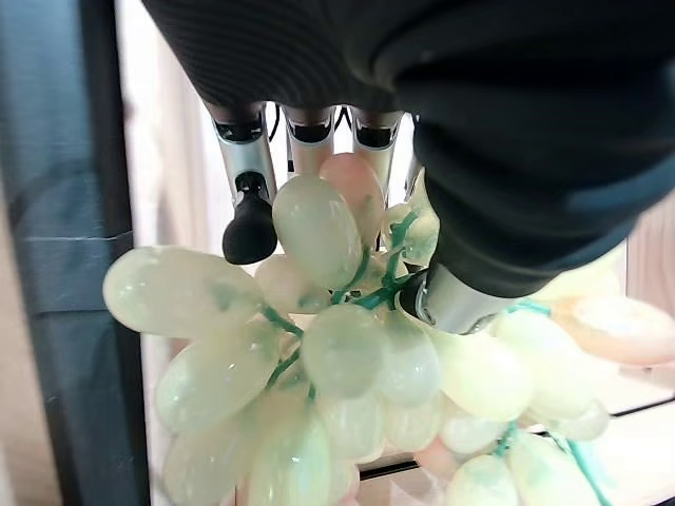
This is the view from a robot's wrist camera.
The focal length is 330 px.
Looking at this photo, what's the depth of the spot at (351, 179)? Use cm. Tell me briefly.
Measured from the camera, the spot at (351, 179) is 11.2 cm away.
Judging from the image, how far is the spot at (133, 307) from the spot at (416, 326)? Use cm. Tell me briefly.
Straight-line distance, the spot at (133, 307) to the spot at (416, 326): 8.3 cm.
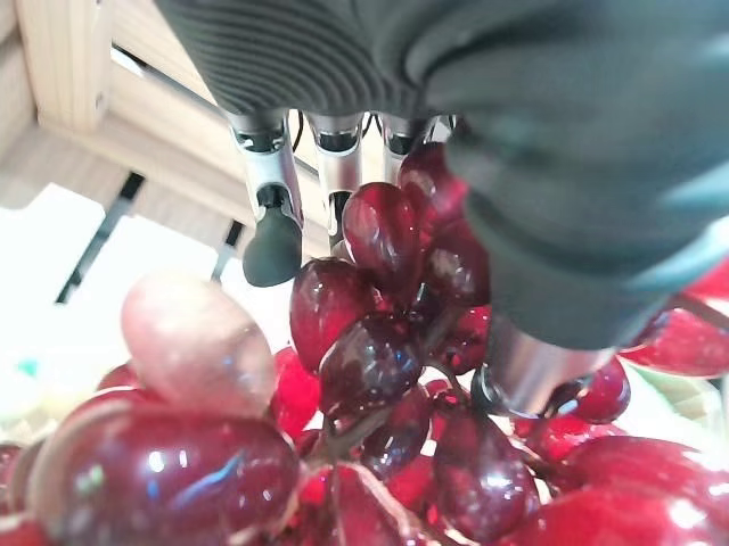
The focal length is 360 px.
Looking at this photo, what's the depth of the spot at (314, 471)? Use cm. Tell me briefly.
Measured from the camera, the spot at (314, 471) is 7.5 cm away.
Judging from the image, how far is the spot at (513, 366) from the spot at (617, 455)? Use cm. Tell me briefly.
Straight-line distance, the spot at (513, 366) to the spot at (617, 455): 2.4 cm.
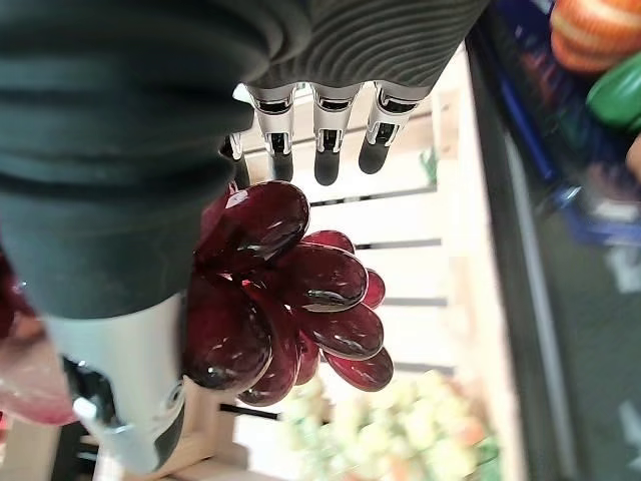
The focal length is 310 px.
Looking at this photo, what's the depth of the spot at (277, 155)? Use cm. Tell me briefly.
Measured from the camera, the spot at (277, 155) is 17.2 cm away.
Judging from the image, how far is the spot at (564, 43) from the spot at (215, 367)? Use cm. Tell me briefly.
Straight-line distance, the spot at (564, 43) to the spot at (215, 367): 57.3 cm.
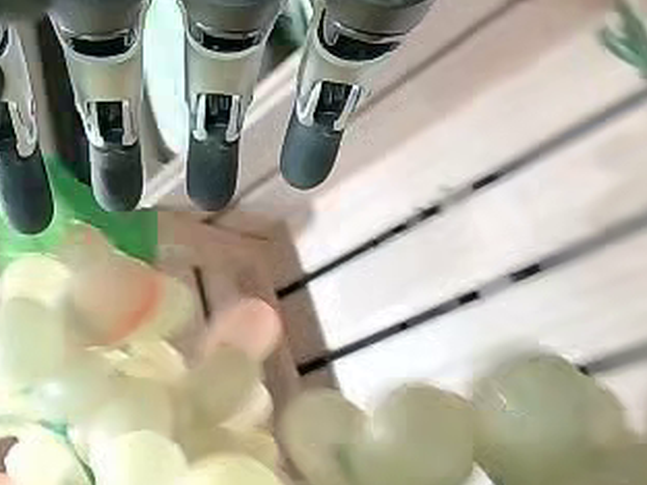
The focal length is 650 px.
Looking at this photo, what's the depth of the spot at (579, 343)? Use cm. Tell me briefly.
Measured from the camera, the spot at (579, 343) is 47.4 cm away.
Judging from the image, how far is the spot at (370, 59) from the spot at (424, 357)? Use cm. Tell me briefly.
Straight-line distance, the spot at (370, 59) to the spot at (424, 357): 41.4 cm.
